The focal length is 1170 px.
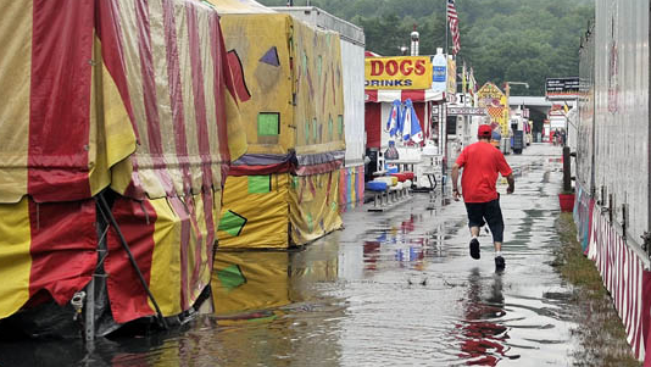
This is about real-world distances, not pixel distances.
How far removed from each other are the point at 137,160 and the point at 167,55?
149 centimetres

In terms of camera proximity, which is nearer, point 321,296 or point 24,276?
point 24,276

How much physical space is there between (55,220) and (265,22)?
8161 millimetres

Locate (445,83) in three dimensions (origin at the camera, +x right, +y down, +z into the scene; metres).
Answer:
(3.75, -3.12, 36.25)

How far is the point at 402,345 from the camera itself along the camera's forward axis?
9705mm

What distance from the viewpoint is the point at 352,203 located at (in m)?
27.9

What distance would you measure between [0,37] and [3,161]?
1.01m

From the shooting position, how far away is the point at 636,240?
9.06 m

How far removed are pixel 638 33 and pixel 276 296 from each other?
5246 mm

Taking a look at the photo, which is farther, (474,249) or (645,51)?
(474,249)

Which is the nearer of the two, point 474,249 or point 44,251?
point 44,251

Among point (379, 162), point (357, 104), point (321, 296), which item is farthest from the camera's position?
point (379, 162)

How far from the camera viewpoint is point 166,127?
11.0 m

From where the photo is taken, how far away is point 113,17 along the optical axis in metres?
9.66

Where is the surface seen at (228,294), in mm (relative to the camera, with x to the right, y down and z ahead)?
(-1069, 1225, 12981)

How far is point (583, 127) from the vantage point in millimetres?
21146

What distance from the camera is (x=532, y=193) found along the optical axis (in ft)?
114

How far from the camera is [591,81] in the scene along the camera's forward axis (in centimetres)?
1784

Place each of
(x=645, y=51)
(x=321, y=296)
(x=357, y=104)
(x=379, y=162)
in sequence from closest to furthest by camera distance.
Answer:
1. (x=645, y=51)
2. (x=321, y=296)
3. (x=357, y=104)
4. (x=379, y=162)

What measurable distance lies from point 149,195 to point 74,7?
1.74m

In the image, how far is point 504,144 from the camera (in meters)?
75.3

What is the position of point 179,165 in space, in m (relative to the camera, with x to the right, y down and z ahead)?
(-1.41, -0.18, 11.33)

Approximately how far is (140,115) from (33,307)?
1861 mm
